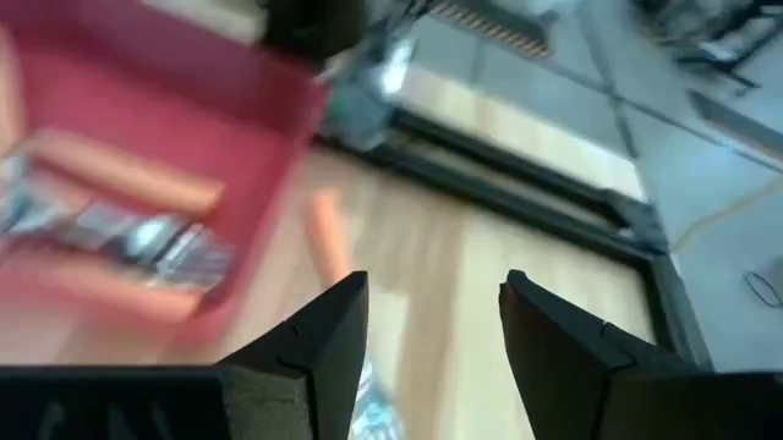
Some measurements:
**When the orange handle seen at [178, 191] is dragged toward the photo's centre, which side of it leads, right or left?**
right

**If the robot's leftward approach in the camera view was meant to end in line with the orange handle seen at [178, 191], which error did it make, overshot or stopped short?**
stopped short

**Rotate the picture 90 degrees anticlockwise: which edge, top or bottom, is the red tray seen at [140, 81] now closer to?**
bottom

